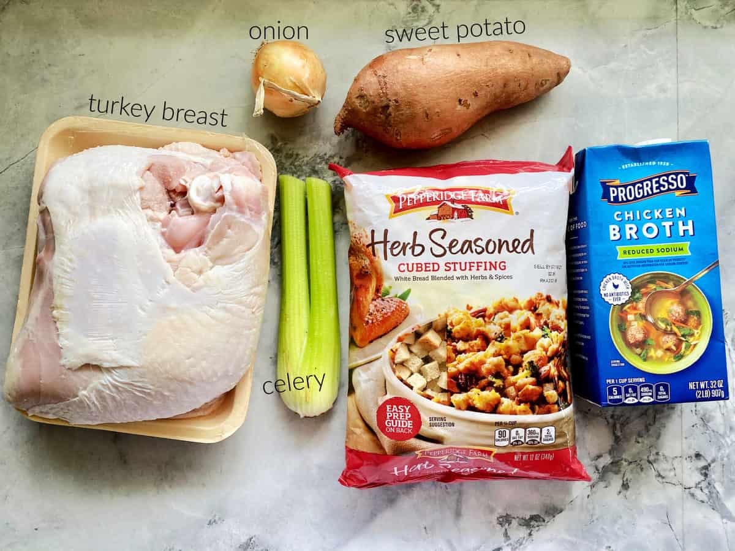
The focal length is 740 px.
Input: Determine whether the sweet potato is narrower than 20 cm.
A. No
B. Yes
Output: B
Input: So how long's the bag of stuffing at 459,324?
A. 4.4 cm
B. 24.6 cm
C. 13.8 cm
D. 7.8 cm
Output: B
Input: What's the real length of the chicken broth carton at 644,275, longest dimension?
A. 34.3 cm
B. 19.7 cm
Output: B
